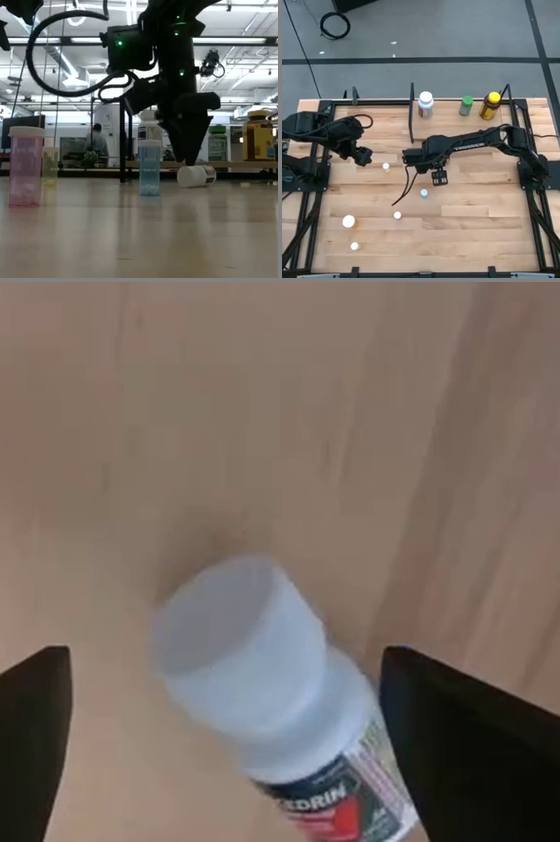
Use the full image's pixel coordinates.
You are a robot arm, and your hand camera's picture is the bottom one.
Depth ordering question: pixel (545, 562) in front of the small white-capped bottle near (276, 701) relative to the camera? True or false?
false
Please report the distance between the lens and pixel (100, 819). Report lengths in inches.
It's 6.7 in away.
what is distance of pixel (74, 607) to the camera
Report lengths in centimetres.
Estimated at 13.9 cm.
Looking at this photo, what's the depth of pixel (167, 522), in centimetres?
Roughly 13.6 cm from the viewpoint.
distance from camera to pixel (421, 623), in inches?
It's 6.6 in away.
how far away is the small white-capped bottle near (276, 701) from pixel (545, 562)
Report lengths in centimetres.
~8.2 cm
